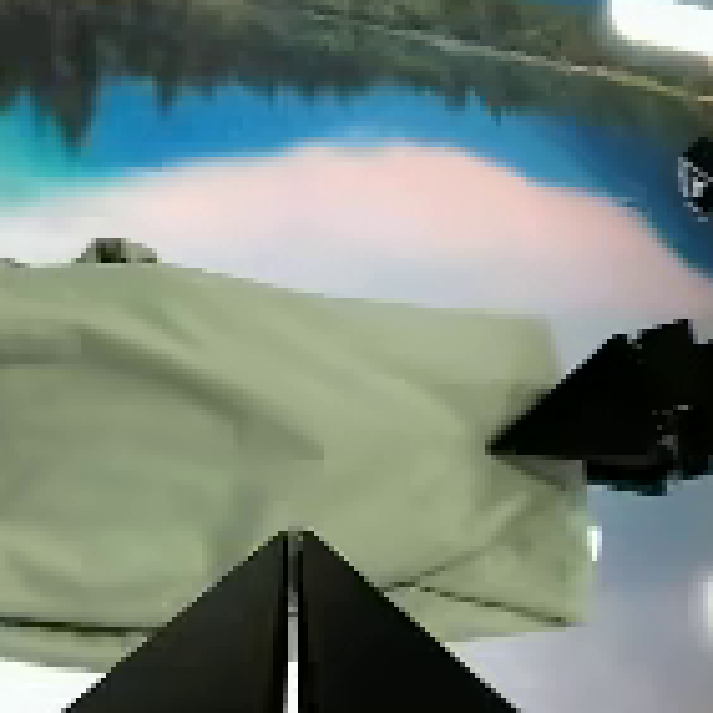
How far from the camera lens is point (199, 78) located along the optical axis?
0.660 meters

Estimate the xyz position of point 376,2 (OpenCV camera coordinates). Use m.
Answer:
(0.012, -0.214, 0.742)

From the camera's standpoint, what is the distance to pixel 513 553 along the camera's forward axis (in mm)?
610

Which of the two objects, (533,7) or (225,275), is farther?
(533,7)

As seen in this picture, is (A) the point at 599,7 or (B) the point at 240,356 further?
(A) the point at 599,7

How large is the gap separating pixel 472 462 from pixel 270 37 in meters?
0.272

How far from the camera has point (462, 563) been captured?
1.946ft

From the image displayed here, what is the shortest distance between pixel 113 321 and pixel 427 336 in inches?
6.78

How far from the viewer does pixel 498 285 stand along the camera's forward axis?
694 mm

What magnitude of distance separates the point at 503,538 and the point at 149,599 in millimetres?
189

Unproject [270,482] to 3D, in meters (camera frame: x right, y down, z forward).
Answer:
(-0.039, 0.057, 0.548)

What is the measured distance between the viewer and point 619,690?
62.4 centimetres

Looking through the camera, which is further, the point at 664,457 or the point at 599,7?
the point at 599,7

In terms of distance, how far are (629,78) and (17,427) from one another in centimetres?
48.9

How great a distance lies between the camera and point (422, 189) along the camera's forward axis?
69.8 centimetres

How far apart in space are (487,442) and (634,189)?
243mm

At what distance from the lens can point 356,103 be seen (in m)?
0.702

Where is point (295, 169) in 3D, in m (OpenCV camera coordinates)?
(-0.033, -0.102, 0.663)

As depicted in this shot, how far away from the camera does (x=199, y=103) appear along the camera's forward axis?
65.3cm

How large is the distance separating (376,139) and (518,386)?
0.168 metres

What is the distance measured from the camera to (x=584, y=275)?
0.726m
